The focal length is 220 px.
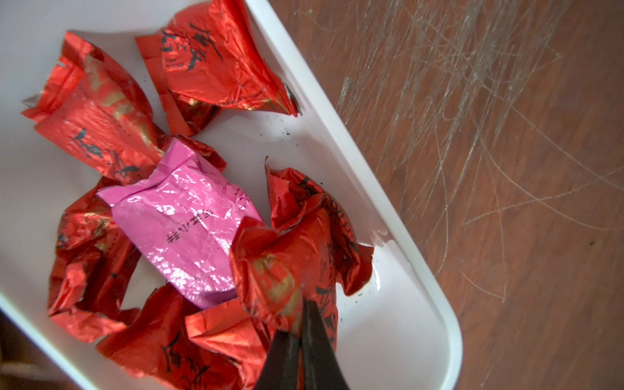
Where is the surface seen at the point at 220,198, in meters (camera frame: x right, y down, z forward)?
(-0.040, 0.003, 0.107)

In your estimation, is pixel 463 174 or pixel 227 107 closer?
pixel 227 107

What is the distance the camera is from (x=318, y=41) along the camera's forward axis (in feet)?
0.434

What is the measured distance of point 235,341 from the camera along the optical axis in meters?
0.114

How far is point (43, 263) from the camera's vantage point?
115 mm

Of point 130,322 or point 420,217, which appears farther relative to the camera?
point 420,217

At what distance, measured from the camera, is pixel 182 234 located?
0.112 metres

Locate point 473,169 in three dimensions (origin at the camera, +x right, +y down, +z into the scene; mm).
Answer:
(116, -15, 148)

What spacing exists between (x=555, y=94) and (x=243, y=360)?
9.46 inches

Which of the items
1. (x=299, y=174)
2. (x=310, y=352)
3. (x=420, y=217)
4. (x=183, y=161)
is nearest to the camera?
(x=310, y=352)

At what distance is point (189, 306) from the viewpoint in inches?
5.04

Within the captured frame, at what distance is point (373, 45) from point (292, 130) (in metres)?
0.068

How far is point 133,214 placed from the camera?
0.109 meters

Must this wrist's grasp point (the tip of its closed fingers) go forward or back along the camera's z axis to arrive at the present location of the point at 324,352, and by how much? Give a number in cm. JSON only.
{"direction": "back", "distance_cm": 2.7}

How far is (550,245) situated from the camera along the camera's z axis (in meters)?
0.160

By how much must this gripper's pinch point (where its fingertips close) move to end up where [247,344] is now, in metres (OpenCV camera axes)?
(-0.030, 0.023, 0.019)

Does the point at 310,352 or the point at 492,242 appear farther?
the point at 492,242

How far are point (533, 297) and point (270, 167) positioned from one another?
222mm

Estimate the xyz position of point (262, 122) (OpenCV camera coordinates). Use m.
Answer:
(-0.026, -0.042, 0.140)

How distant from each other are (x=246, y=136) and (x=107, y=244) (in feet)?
0.311

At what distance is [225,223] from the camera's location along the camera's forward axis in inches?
4.37

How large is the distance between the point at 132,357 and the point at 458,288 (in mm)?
213

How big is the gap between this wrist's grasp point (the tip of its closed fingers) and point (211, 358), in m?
0.077

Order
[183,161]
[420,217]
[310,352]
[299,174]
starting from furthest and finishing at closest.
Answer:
[420,217], [299,174], [183,161], [310,352]

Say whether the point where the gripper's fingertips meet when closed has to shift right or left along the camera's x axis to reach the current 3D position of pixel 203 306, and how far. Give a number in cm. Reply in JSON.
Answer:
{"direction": "left", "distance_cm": 5.6}

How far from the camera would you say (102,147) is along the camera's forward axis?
112 mm

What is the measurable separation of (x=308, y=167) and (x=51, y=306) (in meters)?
0.145
